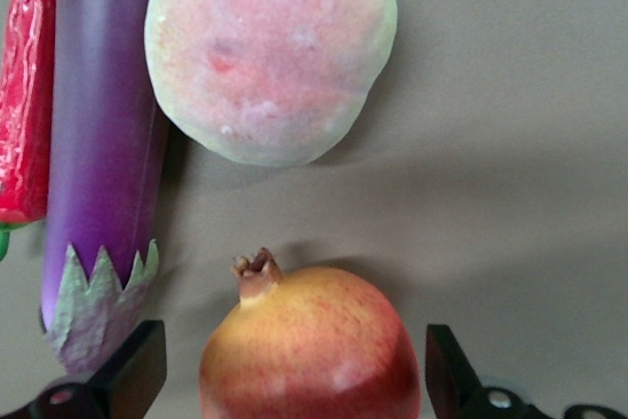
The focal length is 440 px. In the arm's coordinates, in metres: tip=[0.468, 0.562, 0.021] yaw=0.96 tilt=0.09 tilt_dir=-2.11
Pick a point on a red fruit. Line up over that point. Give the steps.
Red fruit: at (309, 353)
Spot straight below the gripper: (299, 332)
Error right in the picture ≈ 0.008 m
Error up in the picture ≈ 0.012 m (as if seen from straight overhead; perspective puts the point's pixel below the landing spot)
Picture right, in the arm's axes = (cos(yaw), sin(yaw)) = (cos(0.96), sin(0.96)) = (0.574, 0.819)
Picture up, in the arm's axes = (-sin(yaw), cos(yaw)) = (-0.819, 0.574)
Move = error right × picture right + error up × picture up = 0.008 × (0.574, 0.819) + 0.012 × (-0.819, 0.574) = (-0.005, 0.013) m
Target = tip + move = (0.468, 0.562) + (-0.005, 0.013) = (0.463, 0.575) m
Length of the move = √((-0.005)² + 0.013²) = 0.014 m
Lined up already (within 0.02 m)? 0.014 < 0.02, so yes
